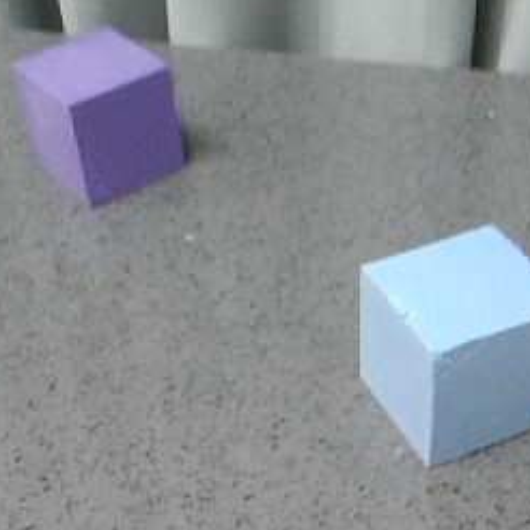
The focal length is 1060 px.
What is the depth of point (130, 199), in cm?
55.9
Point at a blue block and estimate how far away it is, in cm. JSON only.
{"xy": [464, 319], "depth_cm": 38.6}
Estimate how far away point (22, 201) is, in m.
0.563
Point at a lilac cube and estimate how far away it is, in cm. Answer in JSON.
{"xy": [100, 106], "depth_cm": 52.4}
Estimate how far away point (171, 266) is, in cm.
51.7
